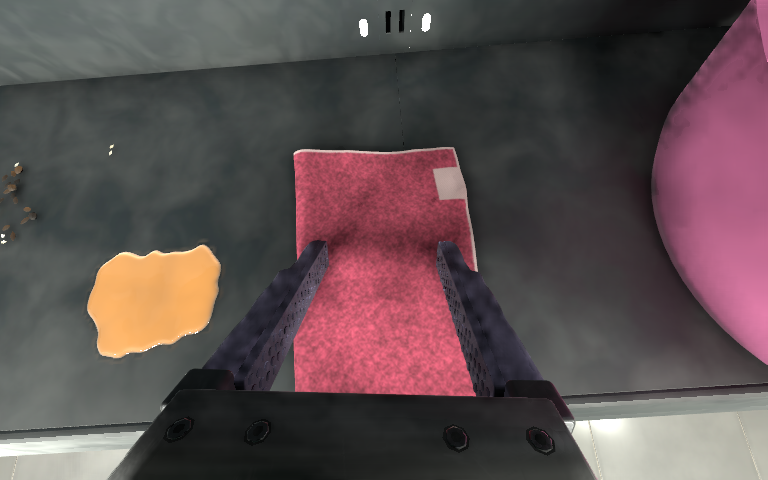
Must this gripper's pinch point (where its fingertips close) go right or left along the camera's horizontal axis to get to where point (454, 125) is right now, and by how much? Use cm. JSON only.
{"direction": "right", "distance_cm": 5.3}

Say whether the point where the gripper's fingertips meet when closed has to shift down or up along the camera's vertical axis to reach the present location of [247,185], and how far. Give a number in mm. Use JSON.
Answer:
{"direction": "up", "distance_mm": 47}

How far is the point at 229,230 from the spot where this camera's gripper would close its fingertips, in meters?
0.106

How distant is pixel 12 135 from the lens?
0.682ft

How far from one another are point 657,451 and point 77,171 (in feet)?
5.986

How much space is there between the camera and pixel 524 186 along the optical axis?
0.605 feet

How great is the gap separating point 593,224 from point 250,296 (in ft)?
0.741

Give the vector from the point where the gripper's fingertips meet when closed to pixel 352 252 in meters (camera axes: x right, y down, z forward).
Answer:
(-0.019, 0.000, 0.004)

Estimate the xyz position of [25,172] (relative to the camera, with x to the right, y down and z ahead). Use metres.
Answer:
(-0.264, -0.050, 0.200)

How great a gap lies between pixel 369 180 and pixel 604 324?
0.169 metres

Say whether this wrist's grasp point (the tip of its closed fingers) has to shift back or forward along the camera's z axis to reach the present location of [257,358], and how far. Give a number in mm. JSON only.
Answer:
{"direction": "back", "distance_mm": 87}

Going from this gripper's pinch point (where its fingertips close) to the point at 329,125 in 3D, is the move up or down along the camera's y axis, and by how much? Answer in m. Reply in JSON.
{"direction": "up", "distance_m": 0.093}

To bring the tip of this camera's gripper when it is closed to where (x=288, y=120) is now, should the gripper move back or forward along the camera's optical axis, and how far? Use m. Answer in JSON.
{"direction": "forward", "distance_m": 0.035}

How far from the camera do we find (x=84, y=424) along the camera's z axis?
15.7 cm

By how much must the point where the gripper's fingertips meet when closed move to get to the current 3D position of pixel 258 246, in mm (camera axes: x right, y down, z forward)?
(-82, -4, 12)

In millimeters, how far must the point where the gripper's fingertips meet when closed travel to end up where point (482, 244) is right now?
66

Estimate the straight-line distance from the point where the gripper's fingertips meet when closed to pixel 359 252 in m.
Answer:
0.015

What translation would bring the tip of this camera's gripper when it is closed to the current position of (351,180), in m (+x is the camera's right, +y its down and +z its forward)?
(-0.021, -0.049, 0.017)

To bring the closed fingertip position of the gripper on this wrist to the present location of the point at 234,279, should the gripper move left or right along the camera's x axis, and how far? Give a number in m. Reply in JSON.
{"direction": "left", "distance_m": 0.095}

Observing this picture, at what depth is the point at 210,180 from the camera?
19.3 centimetres
